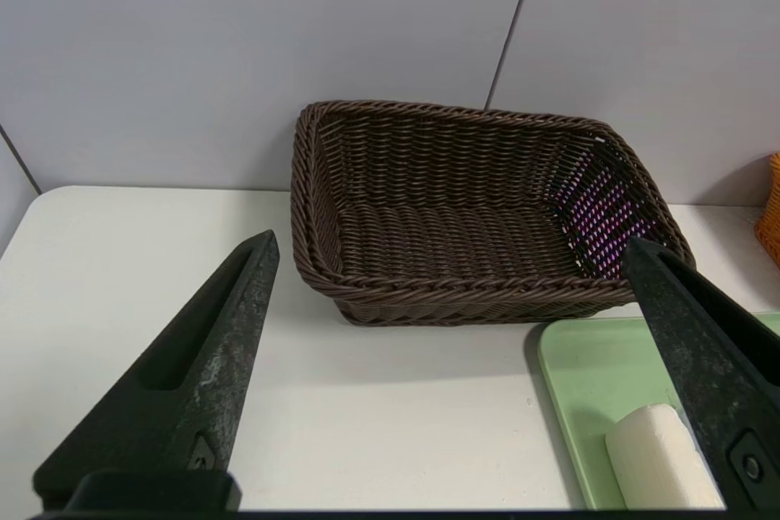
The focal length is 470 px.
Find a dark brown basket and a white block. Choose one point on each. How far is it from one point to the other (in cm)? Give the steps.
Dark brown basket: pixel (457, 289), depth: about 29.6 cm
White block: pixel (659, 456), depth: about 29.2 cm
Gap in the image plane: about 16.6 cm
Depth gap = 29.6 - 29.2 = 0.4 cm
Total distance = sqrt(gap in the image plane^2 + depth gap^2) = sqrt(16.6^2 + 0.4^2) = 16.6 cm
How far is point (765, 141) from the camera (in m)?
0.501
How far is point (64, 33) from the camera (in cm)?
32.9
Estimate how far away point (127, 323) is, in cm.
35.1
